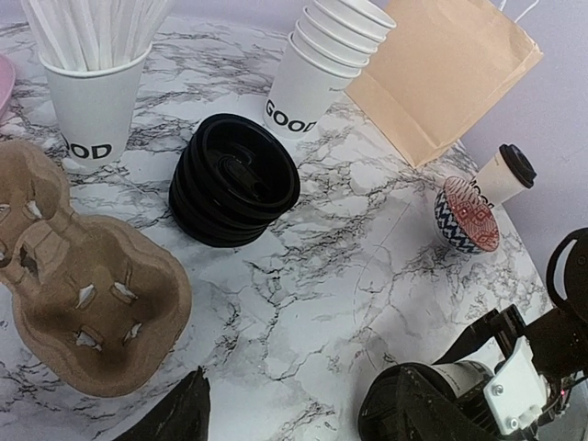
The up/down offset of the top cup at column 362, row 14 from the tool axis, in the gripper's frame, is 16.3 cm up.
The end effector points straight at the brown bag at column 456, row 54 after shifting 21.0 cm to the right and 15.8 cm up.
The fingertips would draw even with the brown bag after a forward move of 34.6 cm.
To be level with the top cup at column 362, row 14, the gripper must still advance 22.2 cm.
